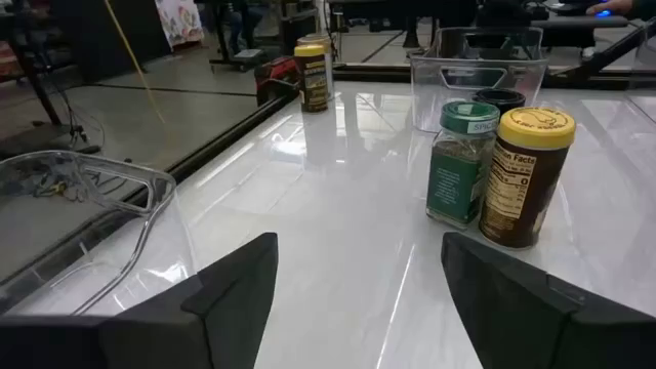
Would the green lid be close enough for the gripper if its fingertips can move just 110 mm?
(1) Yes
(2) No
2
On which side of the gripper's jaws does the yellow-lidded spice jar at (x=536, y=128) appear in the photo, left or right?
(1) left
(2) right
2
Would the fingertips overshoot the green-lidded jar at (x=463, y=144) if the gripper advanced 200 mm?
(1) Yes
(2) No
1
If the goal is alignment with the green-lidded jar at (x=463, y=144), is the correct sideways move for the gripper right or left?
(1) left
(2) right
2
